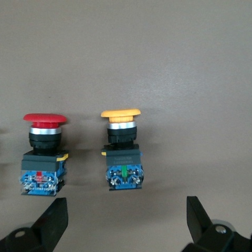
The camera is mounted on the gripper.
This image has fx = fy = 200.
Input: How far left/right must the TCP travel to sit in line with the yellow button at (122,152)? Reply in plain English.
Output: Just about 0.6 cm left.
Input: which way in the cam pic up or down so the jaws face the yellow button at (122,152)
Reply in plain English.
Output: Needs to go up.
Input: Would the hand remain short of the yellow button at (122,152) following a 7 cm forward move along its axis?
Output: No
